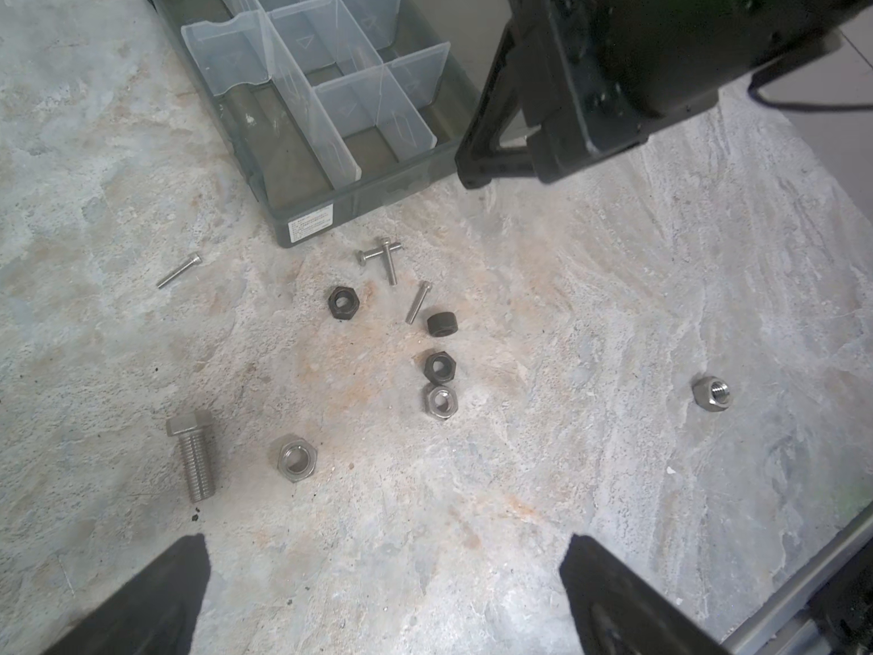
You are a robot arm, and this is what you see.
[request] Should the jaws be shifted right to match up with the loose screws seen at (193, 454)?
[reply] No.
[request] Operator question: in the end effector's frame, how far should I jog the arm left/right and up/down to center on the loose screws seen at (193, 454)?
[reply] Left: 11 cm, then down: 7 cm.
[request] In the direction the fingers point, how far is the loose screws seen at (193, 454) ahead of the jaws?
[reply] 11 cm.
